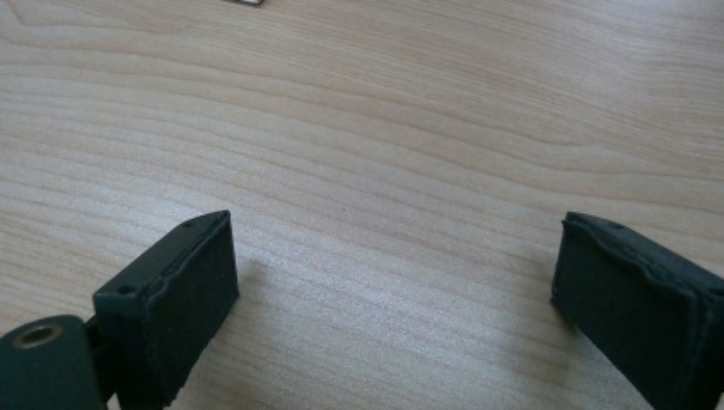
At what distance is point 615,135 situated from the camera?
0.12m

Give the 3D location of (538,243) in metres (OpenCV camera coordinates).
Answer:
(0.051, 0.011, 0.106)

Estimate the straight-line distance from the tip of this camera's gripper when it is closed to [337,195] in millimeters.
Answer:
19

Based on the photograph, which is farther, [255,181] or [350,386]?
[255,181]

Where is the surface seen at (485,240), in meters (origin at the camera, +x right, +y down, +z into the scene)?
(0.036, 0.010, 0.107)

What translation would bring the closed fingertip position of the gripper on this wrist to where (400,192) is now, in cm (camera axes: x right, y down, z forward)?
(0.3, -1.0, 0.2)

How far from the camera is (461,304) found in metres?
0.10

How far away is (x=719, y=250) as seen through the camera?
105 millimetres

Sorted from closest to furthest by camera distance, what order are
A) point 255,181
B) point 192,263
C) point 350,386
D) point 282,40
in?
point 192,263 < point 350,386 < point 255,181 < point 282,40

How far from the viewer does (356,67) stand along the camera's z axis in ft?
0.45

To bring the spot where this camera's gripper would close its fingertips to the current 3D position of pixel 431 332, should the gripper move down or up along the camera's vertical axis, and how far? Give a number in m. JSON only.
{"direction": "down", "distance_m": 0.026}

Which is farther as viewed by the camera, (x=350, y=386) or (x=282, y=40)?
(x=282, y=40)

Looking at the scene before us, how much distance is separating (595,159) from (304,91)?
100 millimetres

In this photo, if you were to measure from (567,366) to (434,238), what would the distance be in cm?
4.6

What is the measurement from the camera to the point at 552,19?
14.9 centimetres

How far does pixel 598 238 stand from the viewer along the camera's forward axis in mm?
72

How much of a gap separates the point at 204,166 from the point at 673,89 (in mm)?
165

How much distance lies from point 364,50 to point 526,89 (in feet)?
0.20

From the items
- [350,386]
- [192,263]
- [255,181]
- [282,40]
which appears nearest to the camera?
[192,263]

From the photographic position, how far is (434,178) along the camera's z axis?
0.12 m

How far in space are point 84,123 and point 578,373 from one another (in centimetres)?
16.8

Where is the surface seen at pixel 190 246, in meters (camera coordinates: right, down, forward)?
(-0.032, 0.008, 0.070)

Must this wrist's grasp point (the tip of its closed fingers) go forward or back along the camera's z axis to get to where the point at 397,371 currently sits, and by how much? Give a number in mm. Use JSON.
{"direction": "back", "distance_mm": 21}

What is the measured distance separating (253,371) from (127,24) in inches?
5.72

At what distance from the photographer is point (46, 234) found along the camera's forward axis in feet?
0.36

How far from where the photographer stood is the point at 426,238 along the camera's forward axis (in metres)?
0.11

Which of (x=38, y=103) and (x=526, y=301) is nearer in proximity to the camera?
(x=526, y=301)
